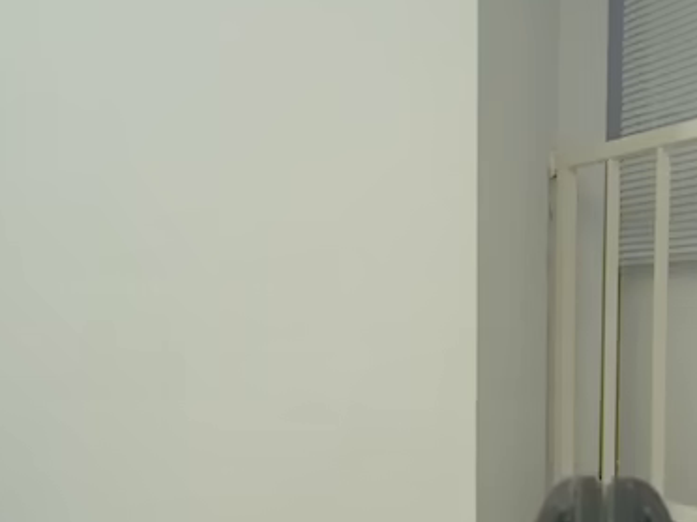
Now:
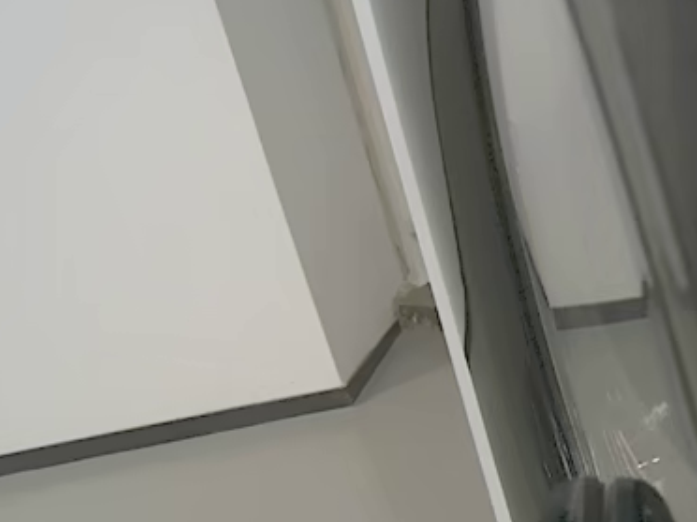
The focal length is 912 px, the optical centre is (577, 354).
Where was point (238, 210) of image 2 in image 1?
[432, 446]
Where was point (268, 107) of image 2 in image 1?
[485, 364]
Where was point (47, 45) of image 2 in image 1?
[321, 269]
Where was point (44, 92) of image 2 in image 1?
[304, 304]
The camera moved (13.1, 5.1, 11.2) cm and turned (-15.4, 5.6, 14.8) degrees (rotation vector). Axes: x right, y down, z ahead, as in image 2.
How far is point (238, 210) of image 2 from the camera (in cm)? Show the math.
In image 1: (432, 446)
Lens distortion: small
With the camera's turn undone = (432, 446) rotated by (15.4, -5.6, -14.8) degrees = (336, 248)
Disparity in x = 336 - 238 = 98 px
Pixels from centre = 336 - 577 = -241 px
Depth = (focal length * move right - pixels from centre * move ahead) / disparity = (912 * 13.1 - (-241) * 11.2) / 98 = (11947.2 - (-2699.2)) / 98 = 14646.4 / 98 = 149.5 cm
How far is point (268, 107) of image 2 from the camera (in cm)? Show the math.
In image 1: (485, 364)
Lens distortion: small
With the camera's turn undone = (485, 364) rotated by (15.4, -5.6, -14.8) degrees = (363, 151)
Disparity in x = 363 - 268 = 95 px
Pixels from centre = 363 - 577 = -214 px
Depth = (focal length * move right - pixels from centre * move ahead) / disparity = (912 * 13.1 - (-214) * 11.2) / 95 = (11947.2 - (-2396.8)) / 95 = 14344 / 95 = 151.0 cm
